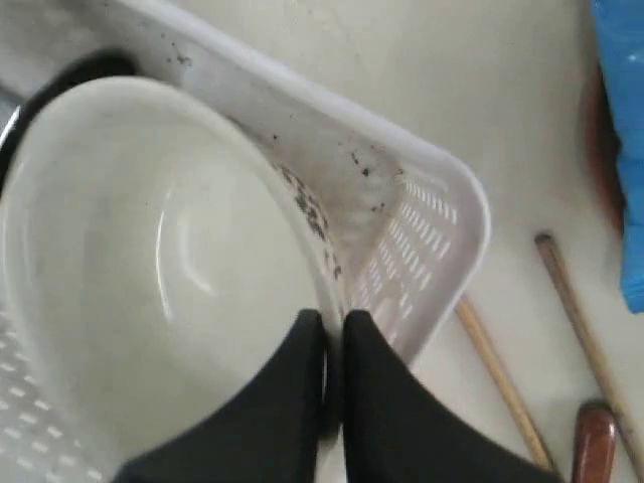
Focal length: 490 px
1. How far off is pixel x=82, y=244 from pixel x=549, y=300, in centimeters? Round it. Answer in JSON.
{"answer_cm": 18}
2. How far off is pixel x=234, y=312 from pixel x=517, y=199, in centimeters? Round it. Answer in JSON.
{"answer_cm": 12}
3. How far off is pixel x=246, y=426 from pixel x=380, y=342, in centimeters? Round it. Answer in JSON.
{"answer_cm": 4}
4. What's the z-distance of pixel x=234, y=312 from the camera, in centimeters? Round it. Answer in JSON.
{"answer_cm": 18}
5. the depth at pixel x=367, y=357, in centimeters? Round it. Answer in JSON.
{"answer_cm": 9}
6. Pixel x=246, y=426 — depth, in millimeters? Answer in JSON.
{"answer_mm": 67}
